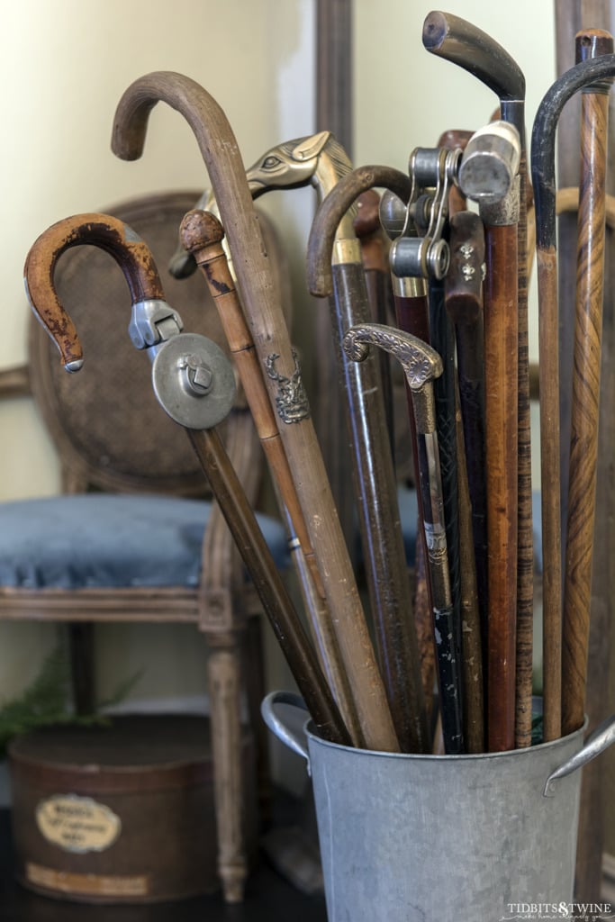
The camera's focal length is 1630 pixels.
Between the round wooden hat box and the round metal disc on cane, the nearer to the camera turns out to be the round metal disc on cane.
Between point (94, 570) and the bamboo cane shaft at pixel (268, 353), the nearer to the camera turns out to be the bamboo cane shaft at pixel (268, 353).
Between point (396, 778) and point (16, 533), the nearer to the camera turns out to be point (396, 778).
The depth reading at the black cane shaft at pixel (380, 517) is one hundred forty-two centimetres.
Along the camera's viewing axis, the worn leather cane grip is one hundred thirty-four centimetres out.
